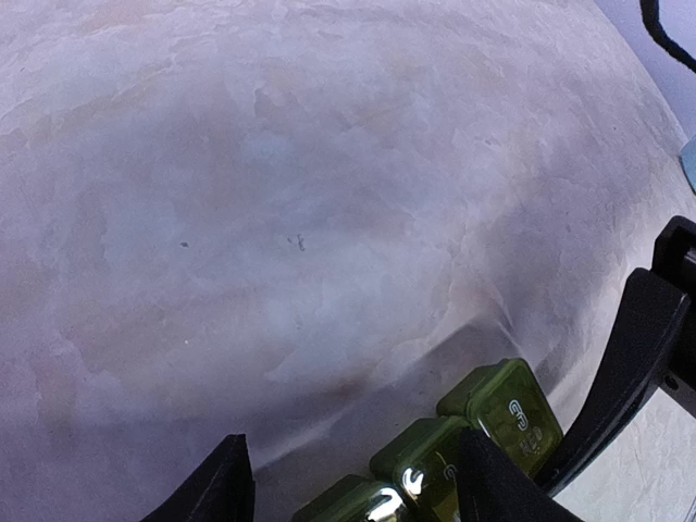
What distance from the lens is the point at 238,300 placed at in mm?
112

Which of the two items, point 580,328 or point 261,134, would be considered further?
point 580,328

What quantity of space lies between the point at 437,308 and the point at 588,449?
0.235 ft

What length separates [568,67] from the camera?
9.61 inches

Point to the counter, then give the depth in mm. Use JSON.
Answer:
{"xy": [271, 218], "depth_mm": 123}

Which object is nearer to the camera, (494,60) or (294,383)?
(294,383)

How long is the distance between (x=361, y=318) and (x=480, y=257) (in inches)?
2.30

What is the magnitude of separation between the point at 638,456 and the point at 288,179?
23.5 centimetres

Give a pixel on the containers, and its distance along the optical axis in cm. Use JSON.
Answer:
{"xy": [424, 469], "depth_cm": 9.0}

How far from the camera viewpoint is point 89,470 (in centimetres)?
8.1

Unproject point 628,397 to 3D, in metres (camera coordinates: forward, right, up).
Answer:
(0.082, 0.077, -0.037)

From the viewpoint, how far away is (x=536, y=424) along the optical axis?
10.4cm

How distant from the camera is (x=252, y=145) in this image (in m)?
0.128

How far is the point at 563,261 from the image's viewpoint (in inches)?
6.64

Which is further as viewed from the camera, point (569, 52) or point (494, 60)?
point (569, 52)

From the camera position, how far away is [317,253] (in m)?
0.125

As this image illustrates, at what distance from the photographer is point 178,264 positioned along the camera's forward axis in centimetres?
10.8

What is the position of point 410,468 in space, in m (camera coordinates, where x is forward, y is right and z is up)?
(0.089, 0.016, -0.054)

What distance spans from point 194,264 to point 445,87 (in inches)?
5.68
